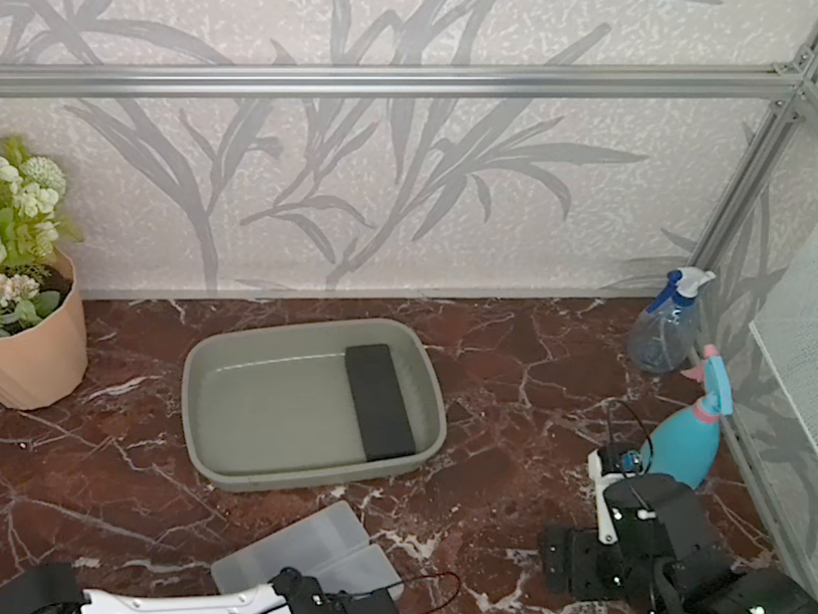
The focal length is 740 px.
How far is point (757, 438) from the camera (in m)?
1.099
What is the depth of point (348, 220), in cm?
116.4
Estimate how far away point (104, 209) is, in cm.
114.3
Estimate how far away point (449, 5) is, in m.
0.914
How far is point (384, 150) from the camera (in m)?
1.071
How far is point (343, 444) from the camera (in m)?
1.049
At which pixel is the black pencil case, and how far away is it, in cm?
(377, 397), 109.3 cm
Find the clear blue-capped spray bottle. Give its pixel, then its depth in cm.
(660, 340), 116.4 cm
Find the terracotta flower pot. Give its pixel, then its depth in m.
(29, 368), 0.979 m
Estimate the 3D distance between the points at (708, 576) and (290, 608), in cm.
32.5
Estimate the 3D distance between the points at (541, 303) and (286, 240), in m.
0.433
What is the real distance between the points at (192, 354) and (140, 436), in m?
0.140
